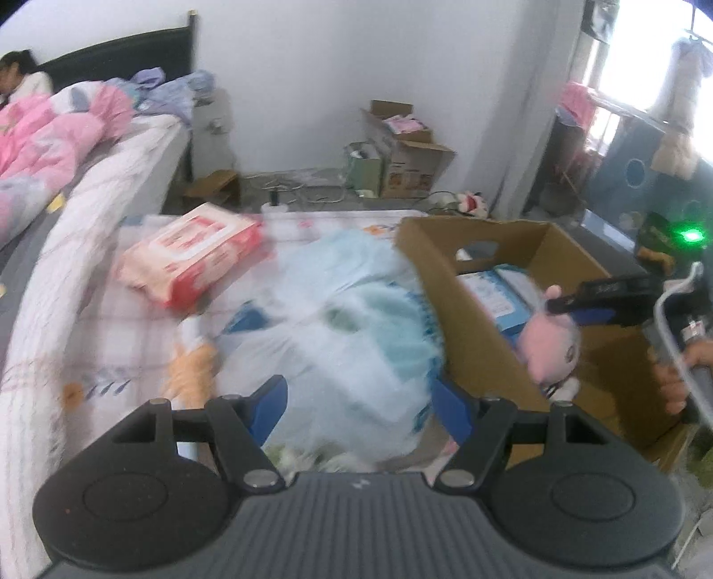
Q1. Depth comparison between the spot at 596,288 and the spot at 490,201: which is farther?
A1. the spot at 490,201

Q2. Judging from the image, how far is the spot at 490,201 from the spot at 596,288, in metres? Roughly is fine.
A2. 1.6 metres

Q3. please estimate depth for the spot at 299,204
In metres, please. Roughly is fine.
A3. 1.5 metres

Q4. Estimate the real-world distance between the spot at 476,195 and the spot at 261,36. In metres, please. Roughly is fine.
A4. 1.4 metres

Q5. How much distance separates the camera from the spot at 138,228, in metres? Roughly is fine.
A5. 0.4 metres

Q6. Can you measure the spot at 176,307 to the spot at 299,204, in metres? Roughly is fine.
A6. 1.3 metres

